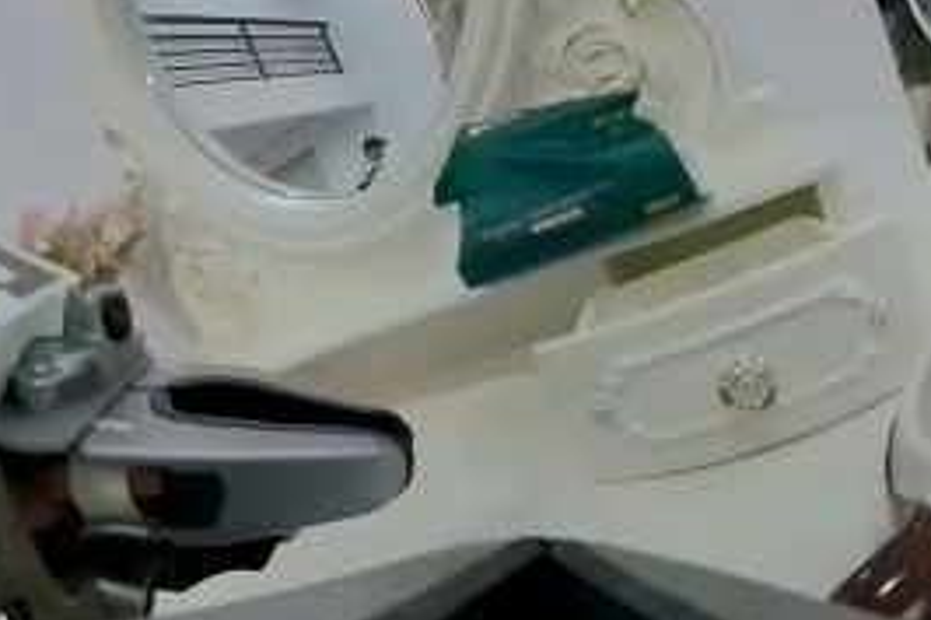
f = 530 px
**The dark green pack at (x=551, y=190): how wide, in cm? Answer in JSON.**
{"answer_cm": 8.2}

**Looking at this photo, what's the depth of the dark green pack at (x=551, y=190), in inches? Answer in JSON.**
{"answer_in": 11.6}

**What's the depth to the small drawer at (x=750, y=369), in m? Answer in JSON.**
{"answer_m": 0.196}

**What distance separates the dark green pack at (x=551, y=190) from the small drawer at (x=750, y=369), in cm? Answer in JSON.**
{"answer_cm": 15.1}

